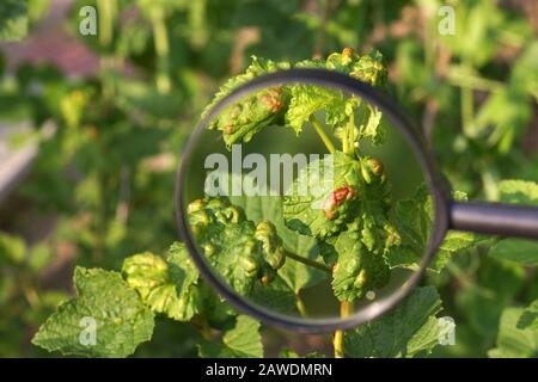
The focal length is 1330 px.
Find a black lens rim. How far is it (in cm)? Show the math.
Location: (397, 123)
Opposite edges: (277, 326), (364, 82)
Apparent size = √((364 - 277)² + (326 - 82)²) = 259 px
Physical size ≈ 8.4 cm
Distance = focal length × physical size / apparent size = 1330 × 8.4 / 259 = 43.1 cm
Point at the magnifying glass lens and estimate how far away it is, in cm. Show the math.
Location: (307, 202)
Opposite edges: (193, 137), (420, 269)
Apparent size = √((420 - 193)² + (269 - 137)²) = 263 px
Physical size ≈ 9.7 cm
Distance = focal length × physical size / apparent size = 1330 × 9.7 / 263 = 49.1 cm
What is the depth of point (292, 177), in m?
0.494
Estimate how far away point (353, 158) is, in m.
0.485
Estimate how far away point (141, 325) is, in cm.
54.3
